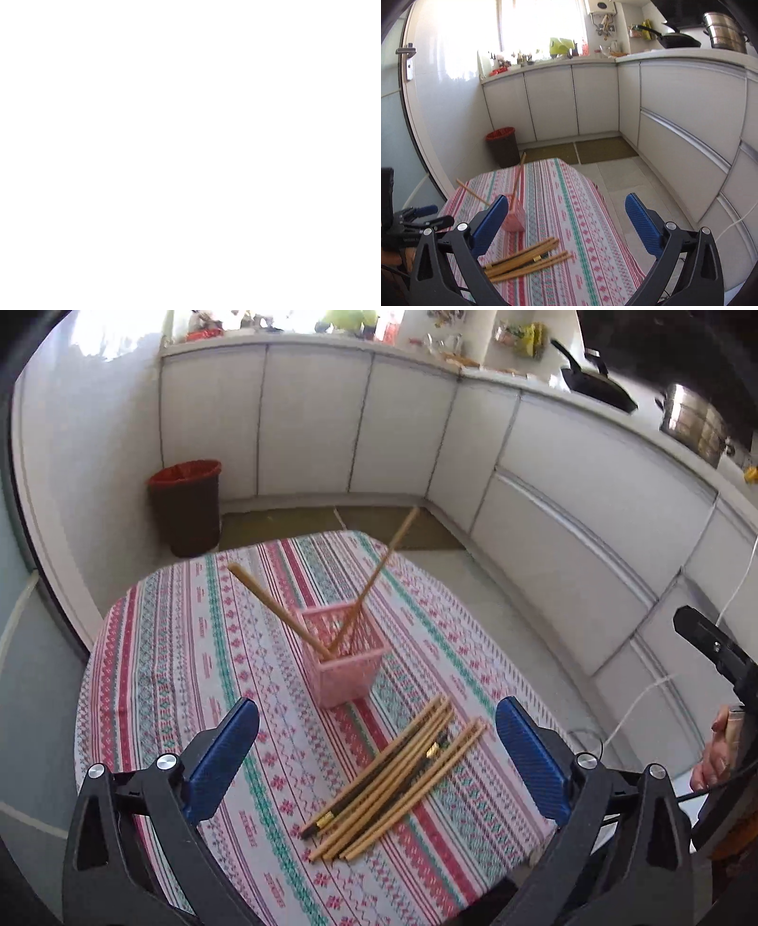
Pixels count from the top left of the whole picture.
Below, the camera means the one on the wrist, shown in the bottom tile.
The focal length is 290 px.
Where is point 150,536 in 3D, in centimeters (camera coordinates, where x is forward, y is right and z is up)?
(74.5, -78.4, 28.8)

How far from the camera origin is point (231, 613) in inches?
15.98

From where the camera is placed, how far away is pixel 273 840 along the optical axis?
215 millimetres

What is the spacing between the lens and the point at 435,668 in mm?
411

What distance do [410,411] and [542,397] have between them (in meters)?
0.574

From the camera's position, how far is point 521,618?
97.2cm

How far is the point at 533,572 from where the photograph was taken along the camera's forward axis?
87.0 centimetres

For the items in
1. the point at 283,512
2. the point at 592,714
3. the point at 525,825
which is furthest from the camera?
the point at 283,512

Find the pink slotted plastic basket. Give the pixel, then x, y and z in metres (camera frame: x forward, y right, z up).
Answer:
(343, 661), at (0.270, -0.034, -0.039)

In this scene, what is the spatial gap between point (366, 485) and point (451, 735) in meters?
1.187

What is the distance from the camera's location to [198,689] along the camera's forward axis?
1.026ft

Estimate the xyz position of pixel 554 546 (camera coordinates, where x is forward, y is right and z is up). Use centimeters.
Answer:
(76.8, 54.2, 22.5)

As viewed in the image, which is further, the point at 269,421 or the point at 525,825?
the point at 269,421

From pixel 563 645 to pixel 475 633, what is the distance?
1.769 feet

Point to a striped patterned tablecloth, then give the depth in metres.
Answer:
[198,650], 0.350 metres

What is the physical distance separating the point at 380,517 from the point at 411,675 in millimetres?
1037

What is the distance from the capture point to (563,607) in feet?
2.538

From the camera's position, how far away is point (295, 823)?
0.768ft

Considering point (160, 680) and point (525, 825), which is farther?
point (160, 680)
